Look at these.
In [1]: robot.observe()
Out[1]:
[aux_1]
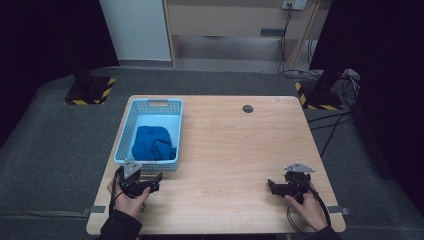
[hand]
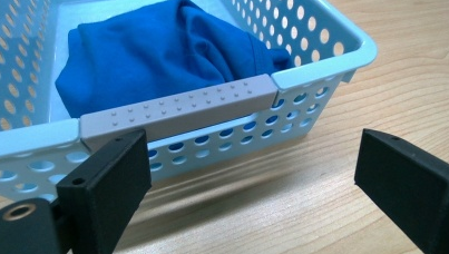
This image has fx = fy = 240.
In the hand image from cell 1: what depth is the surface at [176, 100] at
9.6 centimeters
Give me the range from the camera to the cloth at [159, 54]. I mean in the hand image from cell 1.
13.6 centimeters
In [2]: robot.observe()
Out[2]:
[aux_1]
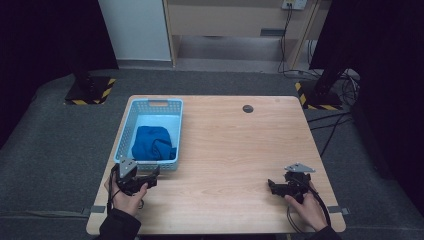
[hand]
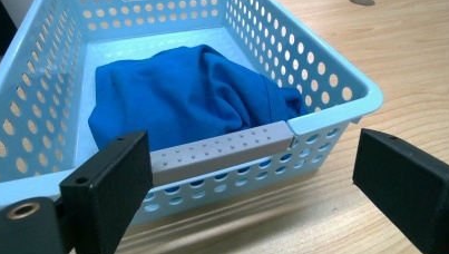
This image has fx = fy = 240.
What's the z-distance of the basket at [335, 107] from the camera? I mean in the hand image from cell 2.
12.8 centimeters
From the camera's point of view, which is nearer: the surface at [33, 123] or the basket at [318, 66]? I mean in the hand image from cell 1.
The basket at [318, 66]
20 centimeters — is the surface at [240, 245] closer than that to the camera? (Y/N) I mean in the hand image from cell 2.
Y
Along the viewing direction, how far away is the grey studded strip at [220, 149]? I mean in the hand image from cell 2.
10.7 centimeters
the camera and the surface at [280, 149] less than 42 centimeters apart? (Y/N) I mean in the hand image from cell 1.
Y
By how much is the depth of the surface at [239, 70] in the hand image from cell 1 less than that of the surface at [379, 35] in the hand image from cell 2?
20.7 centimeters
